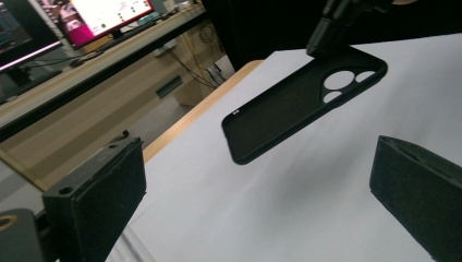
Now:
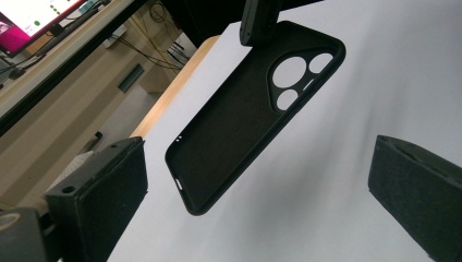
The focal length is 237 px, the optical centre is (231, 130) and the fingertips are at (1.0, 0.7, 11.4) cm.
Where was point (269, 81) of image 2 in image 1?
[321, 84]
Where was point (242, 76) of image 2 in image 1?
[299, 78]
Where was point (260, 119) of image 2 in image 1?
[308, 107]
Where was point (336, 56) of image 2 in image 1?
[378, 71]
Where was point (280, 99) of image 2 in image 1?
[327, 97]
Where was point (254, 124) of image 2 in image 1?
[301, 110]
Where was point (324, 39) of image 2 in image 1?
[372, 61]
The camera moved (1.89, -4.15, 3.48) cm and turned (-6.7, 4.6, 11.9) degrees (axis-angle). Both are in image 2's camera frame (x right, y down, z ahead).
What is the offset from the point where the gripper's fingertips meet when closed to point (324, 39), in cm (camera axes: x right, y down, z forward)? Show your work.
Match in image 1: (372, 61)
Lens distortion: small
Corrected for the turn = (372, 61) rotated by (6.7, -4.6, -11.9) degrees = (334, 7)
Disparity in y = 7 − 39 = -32 px
Pixels from centre = 7 − 130 = -123 px
Depth = (focal length × move down − pixels from centre × move ahead) ÷ disparity = (237 × (-4.15) − (-123) × 3.48) ÷ (-32) = (-983.55 − (-428.04)) ÷ (-32) = -555.51 ÷ (-32) = 17.4 cm
Right of the camera = (x − centre x) × depth ÷ focal length = (324 − 231) × 17.4 ÷ 237 = 6.8 cm
Down from the camera = (y − centre y) × depth ÷ focal length = (39 − 130) × 17.4 ÷ 237 = -6.7 cm
Offset = (right, down, depth) − fingertips = (6.8, -6.7, 17.4) − (1.0, 0.7, 11.4) = (5.8, -7.4, 6.0) cm
Is that point where the fingertips would close? no
